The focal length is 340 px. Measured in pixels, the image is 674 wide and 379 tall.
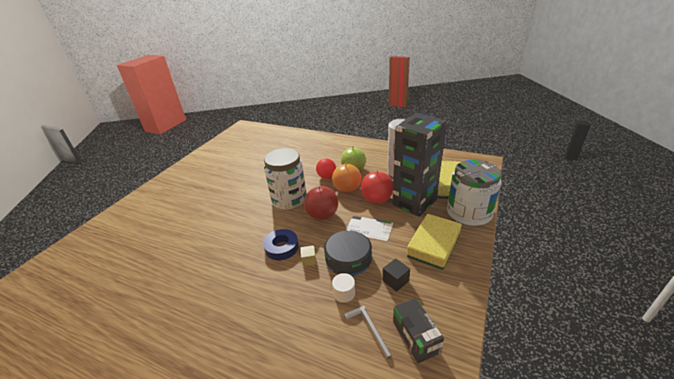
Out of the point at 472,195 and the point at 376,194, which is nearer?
the point at 472,195

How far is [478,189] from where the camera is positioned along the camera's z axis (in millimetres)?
622

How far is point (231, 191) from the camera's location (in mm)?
827

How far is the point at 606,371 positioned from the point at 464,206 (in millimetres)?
1224

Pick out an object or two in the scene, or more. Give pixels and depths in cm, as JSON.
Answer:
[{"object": "jar", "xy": [285, 178], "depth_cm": 70.1}, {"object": "box", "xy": [417, 162], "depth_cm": 64.0}, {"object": "can", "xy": [348, 253], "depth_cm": 58.9}]

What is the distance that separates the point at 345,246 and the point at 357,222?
0.108 metres

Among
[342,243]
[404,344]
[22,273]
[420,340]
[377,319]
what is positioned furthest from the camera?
[22,273]

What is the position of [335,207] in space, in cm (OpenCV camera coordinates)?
(-0.4, 3.6, 69.2)

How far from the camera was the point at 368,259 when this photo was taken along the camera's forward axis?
1.944ft

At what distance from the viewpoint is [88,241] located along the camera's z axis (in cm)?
71.1

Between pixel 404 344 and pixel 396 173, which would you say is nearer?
pixel 404 344

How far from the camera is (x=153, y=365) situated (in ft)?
1.591

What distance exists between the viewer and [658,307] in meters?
1.400

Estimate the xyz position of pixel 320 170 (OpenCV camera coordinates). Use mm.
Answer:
(-40, -46, 816)

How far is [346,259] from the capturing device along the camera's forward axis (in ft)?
1.893

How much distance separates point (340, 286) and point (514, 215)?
1854 millimetres

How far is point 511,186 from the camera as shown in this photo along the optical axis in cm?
229.9

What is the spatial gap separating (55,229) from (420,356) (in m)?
2.645
